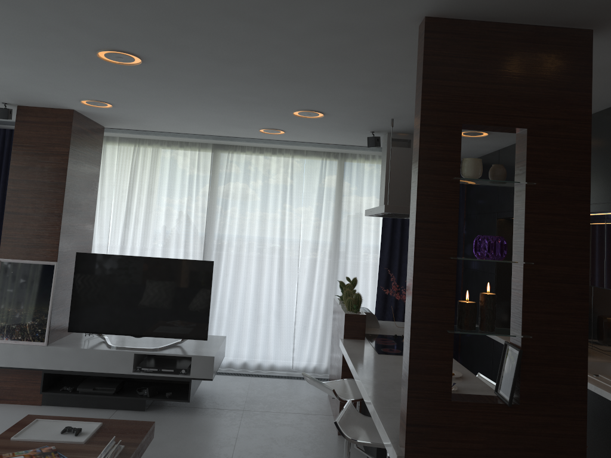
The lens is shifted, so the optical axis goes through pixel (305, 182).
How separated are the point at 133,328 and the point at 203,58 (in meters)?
2.78

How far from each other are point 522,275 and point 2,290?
4.23 meters

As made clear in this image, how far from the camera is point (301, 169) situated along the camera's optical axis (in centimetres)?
619

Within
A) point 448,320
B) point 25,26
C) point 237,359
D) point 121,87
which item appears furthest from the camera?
point 237,359

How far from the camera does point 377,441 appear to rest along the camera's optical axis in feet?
8.28

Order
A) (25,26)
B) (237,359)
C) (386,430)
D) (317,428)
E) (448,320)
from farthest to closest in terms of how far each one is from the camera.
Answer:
1. (237,359)
2. (317,428)
3. (25,26)
4. (386,430)
5. (448,320)

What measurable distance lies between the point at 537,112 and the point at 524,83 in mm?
136

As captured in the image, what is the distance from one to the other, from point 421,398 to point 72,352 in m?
3.42

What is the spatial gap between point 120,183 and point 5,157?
1312mm

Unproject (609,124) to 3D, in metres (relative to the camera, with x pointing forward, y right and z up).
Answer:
(3.43, 1.98, 0.37)

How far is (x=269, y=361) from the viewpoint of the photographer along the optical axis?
599cm

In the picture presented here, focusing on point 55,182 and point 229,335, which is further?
point 229,335

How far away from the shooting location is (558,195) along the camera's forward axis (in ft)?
7.16

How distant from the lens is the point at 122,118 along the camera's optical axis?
495 centimetres

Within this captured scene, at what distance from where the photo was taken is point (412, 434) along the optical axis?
6.81ft

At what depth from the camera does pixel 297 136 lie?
5.30m

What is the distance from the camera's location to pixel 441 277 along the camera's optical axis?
213 centimetres

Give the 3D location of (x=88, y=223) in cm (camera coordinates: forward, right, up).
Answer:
(520, -215, -41)

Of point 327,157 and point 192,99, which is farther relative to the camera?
point 327,157

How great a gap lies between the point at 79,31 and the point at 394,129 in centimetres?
275

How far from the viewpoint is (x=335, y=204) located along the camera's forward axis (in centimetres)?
617

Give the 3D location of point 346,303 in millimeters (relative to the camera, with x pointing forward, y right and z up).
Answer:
(4452, 350, -1025)

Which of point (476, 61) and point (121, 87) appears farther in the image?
point (121, 87)
